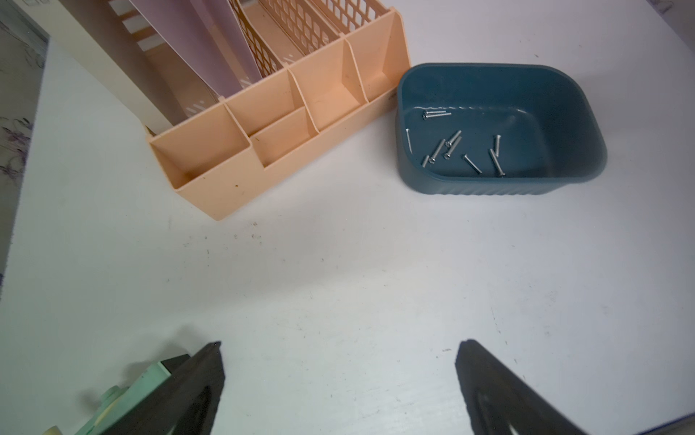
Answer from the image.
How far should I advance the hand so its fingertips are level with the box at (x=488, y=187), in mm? 217 mm along the approach axis.
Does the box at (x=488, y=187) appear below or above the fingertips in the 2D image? The box at (x=488, y=187) appears above the fingertips in the 2D image.
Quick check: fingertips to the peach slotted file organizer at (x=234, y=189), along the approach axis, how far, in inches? Approximately 7.7 in.
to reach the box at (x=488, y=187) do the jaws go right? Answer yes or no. Yes.
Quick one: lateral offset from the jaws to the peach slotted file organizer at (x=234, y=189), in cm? 12.4 cm left.
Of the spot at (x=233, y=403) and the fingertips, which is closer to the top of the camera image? The fingertips are closer to the top edge than the spot at (x=233, y=403).
